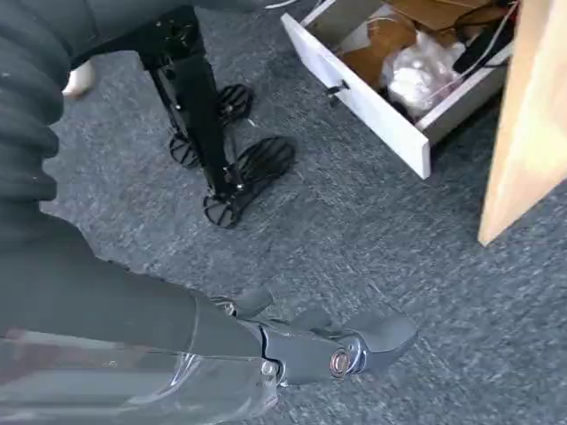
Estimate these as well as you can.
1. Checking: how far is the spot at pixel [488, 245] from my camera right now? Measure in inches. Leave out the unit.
24.6
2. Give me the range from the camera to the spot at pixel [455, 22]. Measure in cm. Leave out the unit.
67.7
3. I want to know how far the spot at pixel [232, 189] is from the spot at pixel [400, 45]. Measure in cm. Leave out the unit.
44.1
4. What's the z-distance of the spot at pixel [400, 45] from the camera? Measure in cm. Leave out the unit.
73.5
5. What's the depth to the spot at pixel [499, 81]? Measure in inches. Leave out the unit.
25.8
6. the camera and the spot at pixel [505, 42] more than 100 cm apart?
no
